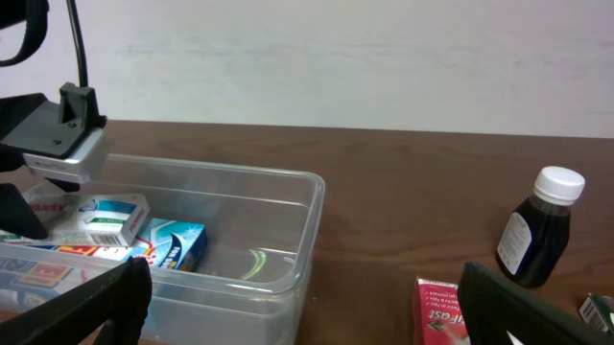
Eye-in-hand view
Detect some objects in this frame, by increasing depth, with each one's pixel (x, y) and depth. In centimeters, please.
1. red box: [438, 318], 22.8 cm
2. dark bottle: [536, 234], 26.4 cm
3. clear plastic container: [278, 184], 28.1 cm
4. white box: [68, 219], 28.5 cm
5. blue box: [165, 243], 29.7 cm

